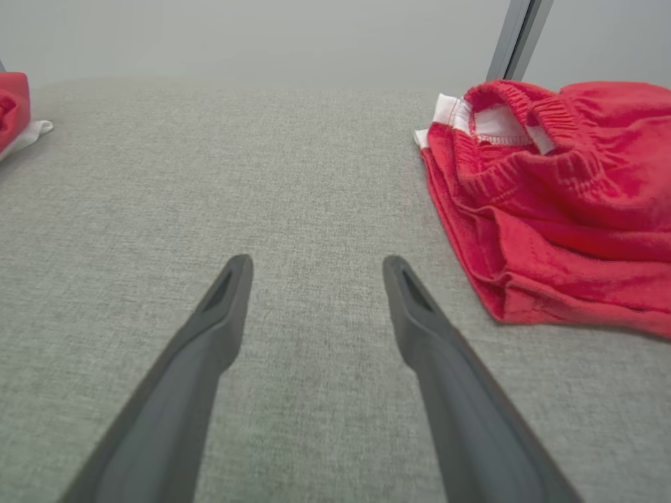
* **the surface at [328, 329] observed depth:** 135 millimetres
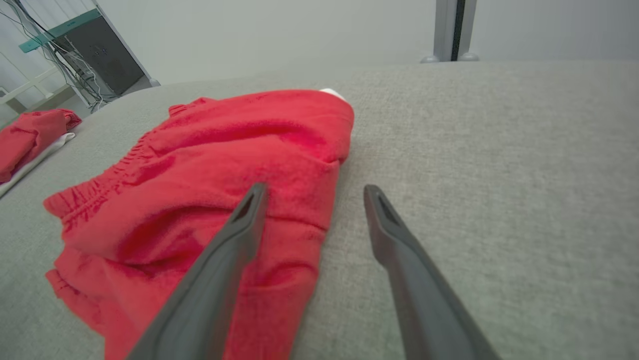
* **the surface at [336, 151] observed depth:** 118 millimetres
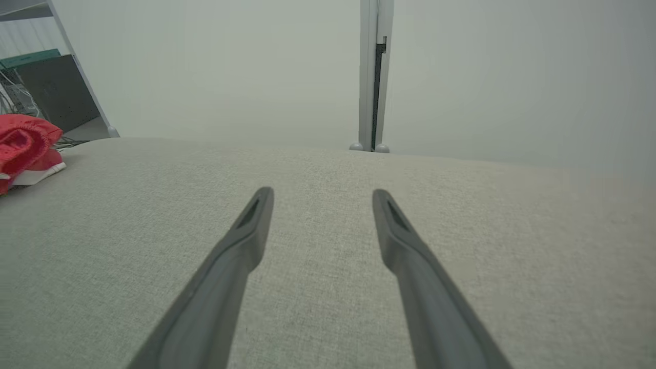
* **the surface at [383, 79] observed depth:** 588 millimetres
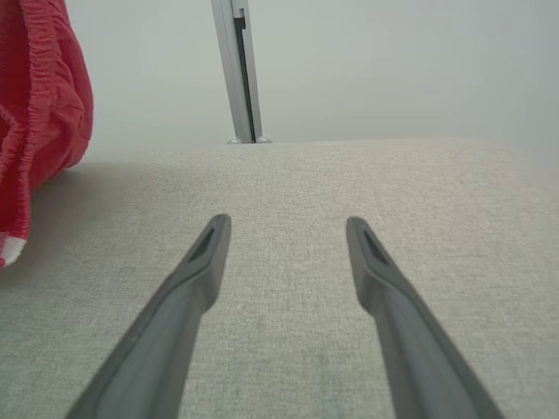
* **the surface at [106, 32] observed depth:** 571 millimetres
